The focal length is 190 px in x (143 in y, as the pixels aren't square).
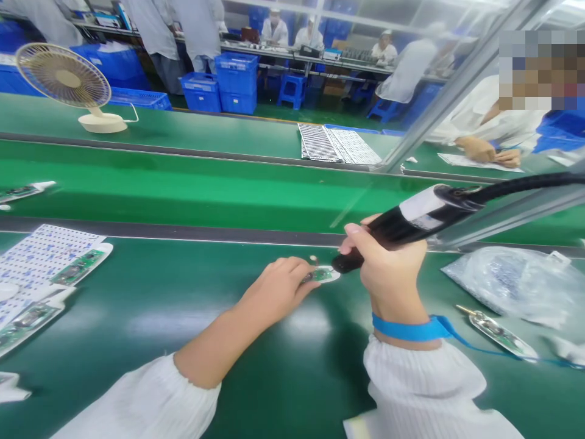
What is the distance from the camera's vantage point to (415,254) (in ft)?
0.66

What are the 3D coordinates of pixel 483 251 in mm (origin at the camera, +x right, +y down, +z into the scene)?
(356, 80, 362)

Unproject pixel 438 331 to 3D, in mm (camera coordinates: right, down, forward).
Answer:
(143, 146, 191)

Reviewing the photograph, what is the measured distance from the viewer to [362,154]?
2.217ft

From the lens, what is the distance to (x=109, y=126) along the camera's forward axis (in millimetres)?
560

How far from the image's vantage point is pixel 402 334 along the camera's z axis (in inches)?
7.72

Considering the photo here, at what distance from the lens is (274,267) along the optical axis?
298mm

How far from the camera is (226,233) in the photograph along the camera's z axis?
365 mm

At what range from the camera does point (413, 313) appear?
7.64 inches

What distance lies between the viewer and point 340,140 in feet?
2.39

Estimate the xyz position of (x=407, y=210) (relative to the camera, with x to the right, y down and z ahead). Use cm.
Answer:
(9.4, -0.9, 15.8)

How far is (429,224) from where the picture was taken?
5.83 inches

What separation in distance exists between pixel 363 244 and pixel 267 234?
0.22 metres
